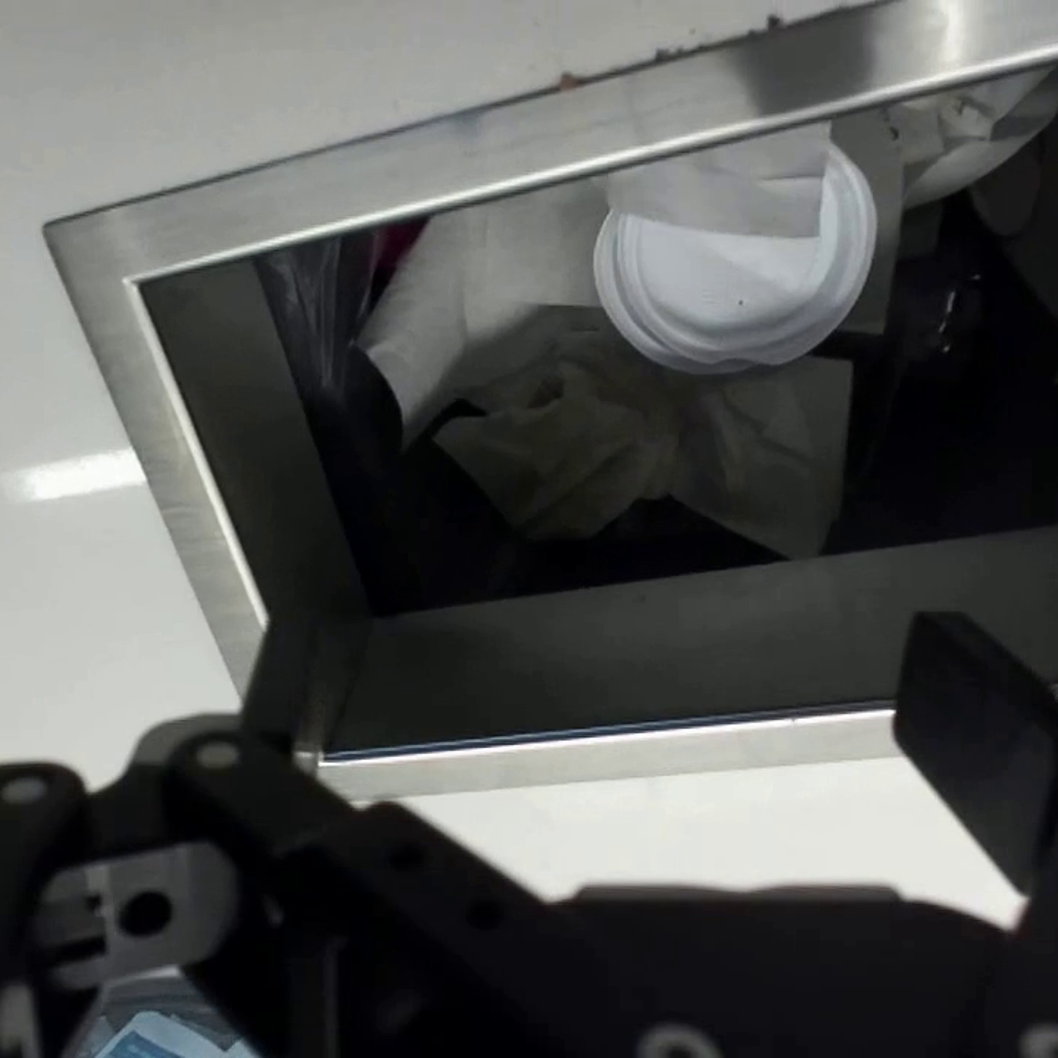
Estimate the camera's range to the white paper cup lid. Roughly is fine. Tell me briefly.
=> Approximately 16 in.
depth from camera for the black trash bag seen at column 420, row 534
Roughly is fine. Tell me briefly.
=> Estimated at 18 in.
